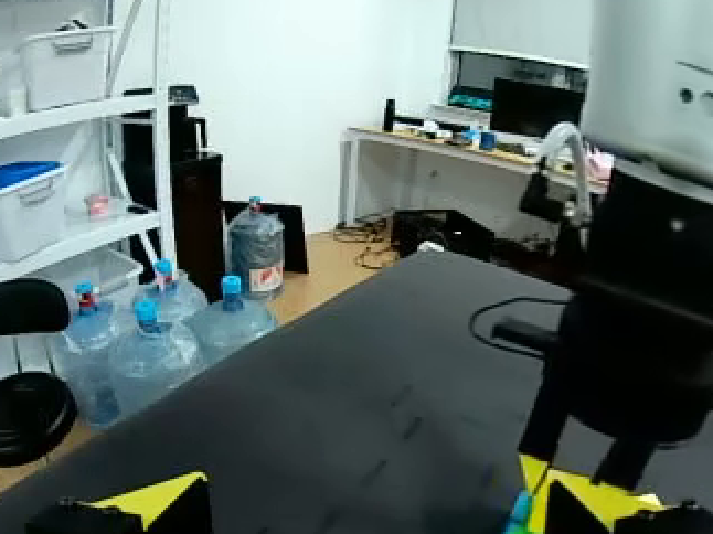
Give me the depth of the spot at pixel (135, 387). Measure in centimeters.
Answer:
107.4 centimeters
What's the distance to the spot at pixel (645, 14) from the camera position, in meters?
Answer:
0.120 meters
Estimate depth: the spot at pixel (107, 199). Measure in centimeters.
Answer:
146.7 centimeters
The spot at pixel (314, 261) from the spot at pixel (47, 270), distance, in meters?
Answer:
1.482 meters
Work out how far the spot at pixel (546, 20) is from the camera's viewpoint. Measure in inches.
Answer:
99.9 inches
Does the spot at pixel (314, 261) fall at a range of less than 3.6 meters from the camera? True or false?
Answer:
true
